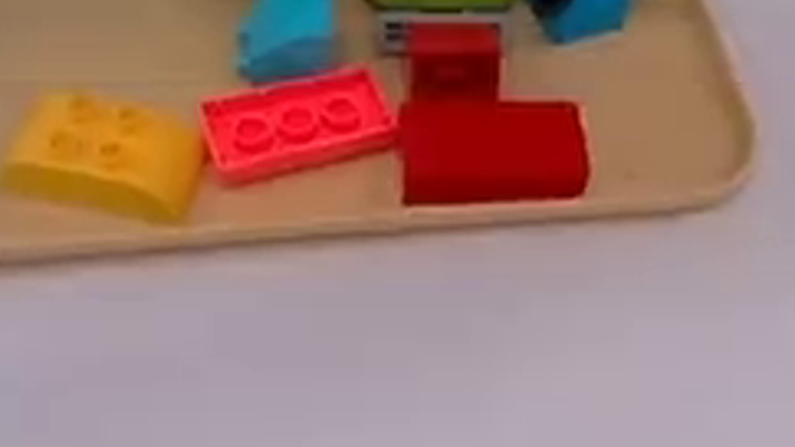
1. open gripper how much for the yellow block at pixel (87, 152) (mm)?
36 mm
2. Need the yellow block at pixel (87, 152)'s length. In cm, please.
5.9 cm
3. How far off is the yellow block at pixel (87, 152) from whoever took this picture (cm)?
41.8 cm
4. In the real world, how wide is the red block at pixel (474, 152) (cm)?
3.6 cm
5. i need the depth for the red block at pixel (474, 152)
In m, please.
0.442 m
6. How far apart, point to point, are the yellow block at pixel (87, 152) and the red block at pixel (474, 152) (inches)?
5.0 in
